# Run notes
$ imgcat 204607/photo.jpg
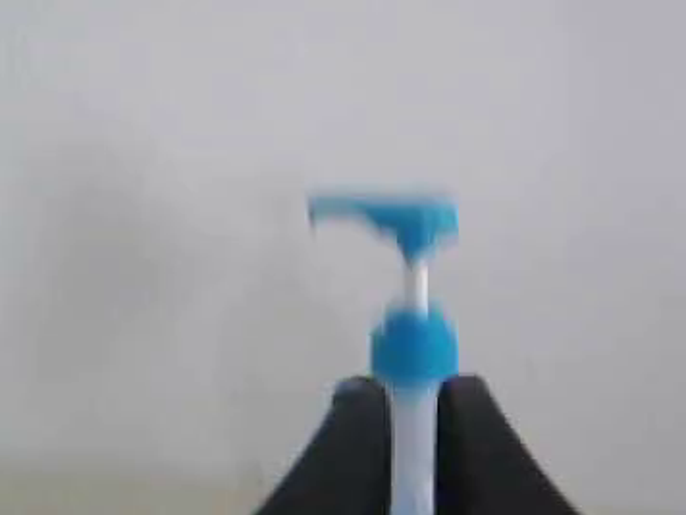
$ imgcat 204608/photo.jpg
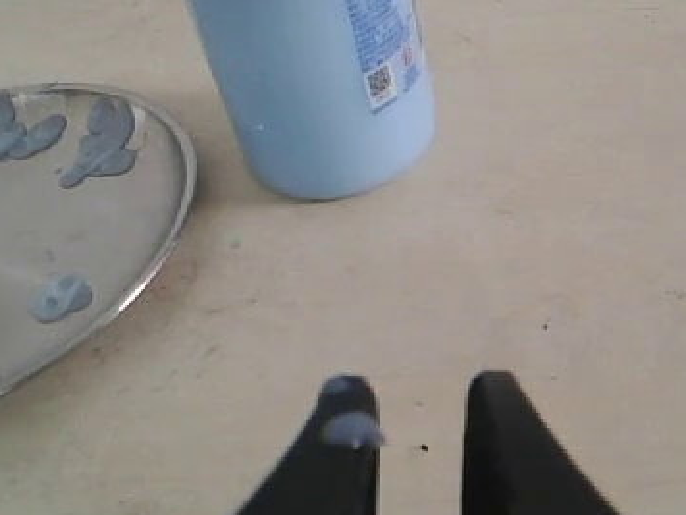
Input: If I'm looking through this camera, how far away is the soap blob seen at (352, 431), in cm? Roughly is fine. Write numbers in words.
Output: Ten centimetres.
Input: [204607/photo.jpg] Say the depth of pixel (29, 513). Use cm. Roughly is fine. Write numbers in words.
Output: Sixty-seven centimetres.
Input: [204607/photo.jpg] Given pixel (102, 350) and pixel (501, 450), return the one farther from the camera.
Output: Pixel (102, 350).
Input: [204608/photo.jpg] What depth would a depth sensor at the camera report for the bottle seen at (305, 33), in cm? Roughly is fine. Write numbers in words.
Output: Thirty-four centimetres.
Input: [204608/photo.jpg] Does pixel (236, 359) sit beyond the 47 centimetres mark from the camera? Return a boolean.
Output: False
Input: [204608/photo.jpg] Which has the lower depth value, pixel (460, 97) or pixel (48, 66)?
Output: Pixel (460, 97).
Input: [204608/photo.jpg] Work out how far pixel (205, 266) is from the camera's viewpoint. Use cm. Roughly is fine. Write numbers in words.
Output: Thirty-eight centimetres.
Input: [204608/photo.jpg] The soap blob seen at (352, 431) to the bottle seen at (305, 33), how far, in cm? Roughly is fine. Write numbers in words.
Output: Twenty-five centimetres.
